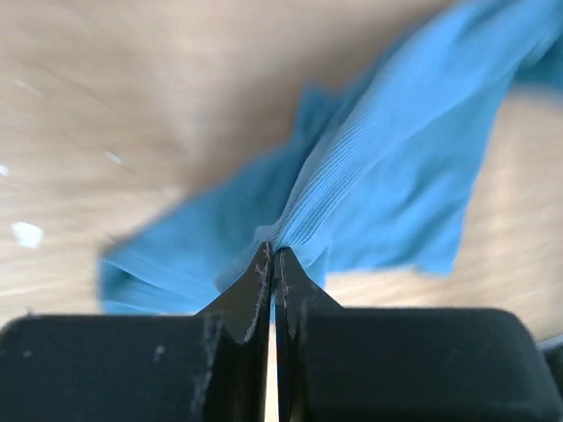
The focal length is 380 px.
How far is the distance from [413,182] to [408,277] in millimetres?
101

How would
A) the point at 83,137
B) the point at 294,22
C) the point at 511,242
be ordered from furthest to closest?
the point at 511,242 → the point at 294,22 → the point at 83,137

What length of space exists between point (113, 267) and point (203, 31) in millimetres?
174

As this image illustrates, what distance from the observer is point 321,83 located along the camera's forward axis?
295 millimetres

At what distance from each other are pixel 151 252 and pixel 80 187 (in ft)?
0.21

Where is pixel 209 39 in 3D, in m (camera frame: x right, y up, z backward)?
(-0.049, 0.118, -0.259)

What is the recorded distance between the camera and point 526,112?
1.253 feet

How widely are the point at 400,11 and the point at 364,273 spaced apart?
0.23m

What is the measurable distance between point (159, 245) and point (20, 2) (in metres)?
0.17

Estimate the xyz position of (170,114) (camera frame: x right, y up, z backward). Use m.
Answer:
(-0.076, 0.066, -0.261)

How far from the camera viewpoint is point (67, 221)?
9.94 inches

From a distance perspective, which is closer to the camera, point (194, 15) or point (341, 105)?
point (194, 15)

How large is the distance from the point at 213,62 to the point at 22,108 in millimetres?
122

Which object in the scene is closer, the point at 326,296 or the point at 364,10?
the point at 326,296

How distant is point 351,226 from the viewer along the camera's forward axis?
1.004 ft

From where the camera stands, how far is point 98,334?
0.108ft

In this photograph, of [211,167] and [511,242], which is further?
[511,242]

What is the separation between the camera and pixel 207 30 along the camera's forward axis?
0.842 feet

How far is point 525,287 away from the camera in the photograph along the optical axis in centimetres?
44.4

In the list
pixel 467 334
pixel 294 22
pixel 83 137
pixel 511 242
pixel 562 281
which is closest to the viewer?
pixel 467 334

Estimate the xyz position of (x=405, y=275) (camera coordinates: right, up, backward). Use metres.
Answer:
(0.121, -0.063, -0.371)

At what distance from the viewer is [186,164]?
27.2cm

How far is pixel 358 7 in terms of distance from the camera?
0.29 metres
